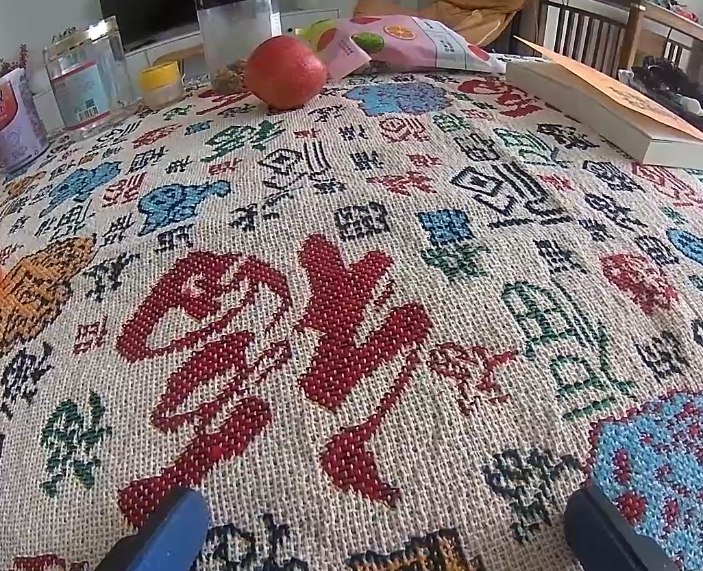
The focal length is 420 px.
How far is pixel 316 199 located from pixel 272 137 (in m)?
0.11

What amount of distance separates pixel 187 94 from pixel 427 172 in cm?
35.0

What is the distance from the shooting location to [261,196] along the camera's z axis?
22.3 centimetres

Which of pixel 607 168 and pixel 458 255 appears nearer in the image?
pixel 458 255

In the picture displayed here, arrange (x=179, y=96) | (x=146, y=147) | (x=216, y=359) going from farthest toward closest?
1. (x=179, y=96)
2. (x=146, y=147)
3. (x=216, y=359)

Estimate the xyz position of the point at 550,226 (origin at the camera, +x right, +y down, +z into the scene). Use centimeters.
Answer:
(9.5, -3.2, 18.8)

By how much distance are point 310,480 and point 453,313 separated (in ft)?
0.25

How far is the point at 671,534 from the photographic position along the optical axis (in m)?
0.08

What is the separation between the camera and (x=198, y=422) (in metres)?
0.12

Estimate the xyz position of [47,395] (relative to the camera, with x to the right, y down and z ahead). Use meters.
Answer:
(-0.125, 0.037, 0.135)

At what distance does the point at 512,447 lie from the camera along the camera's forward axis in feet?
0.36

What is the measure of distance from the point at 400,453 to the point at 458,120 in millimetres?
253

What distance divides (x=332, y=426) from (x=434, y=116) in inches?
9.95

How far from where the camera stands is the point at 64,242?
22.1cm

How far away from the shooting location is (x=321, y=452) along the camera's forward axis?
0.11 metres

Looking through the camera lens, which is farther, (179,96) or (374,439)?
(179,96)

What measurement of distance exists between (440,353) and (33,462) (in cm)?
15.7

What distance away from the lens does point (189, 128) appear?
1.075 ft

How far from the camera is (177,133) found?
0.32m

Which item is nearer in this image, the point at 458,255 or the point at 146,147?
the point at 458,255

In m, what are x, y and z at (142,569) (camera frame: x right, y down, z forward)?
(-0.045, 0.055, 0.065)

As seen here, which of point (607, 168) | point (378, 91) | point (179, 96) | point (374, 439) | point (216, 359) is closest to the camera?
point (374, 439)

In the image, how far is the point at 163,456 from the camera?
0.12 m
